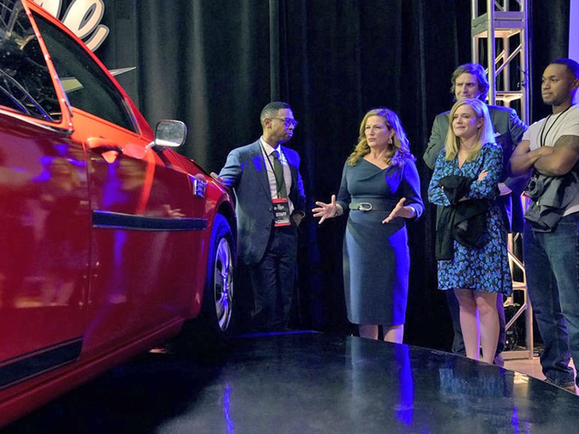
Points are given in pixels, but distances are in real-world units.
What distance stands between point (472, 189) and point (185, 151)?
93.6 inches

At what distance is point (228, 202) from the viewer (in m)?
2.63

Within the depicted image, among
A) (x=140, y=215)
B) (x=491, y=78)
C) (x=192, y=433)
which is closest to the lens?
(x=192, y=433)

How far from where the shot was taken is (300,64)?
4598 mm

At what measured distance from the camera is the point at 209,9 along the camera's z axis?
4569 mm

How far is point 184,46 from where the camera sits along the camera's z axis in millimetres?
4553

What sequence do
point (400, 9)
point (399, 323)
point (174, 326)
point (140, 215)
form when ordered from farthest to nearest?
point (400, 9) > point (399, 323) > point (174, 326) > point (140, 215)

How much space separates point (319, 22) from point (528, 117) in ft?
5.68

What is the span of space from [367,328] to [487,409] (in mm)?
1967

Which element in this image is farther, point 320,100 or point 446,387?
point 320,100

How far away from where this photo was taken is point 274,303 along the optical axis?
390cm

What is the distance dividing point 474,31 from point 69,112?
359cm

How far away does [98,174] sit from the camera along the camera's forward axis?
1362 mm

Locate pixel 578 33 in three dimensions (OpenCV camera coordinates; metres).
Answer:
(2.25, -1.43, 4.71)

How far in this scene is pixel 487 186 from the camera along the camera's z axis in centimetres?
280

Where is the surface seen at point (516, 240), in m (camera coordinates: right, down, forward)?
(1.66, 0.17, 4.42)

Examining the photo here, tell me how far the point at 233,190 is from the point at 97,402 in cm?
264

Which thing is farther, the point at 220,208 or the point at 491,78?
the point at 491,78

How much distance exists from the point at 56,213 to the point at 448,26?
14.3 ft

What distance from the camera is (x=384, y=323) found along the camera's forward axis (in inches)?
128

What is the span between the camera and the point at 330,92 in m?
4.70

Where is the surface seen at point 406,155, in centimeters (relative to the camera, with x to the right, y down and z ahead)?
(66, -34, 337)

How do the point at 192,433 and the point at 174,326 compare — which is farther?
the point at 174,326
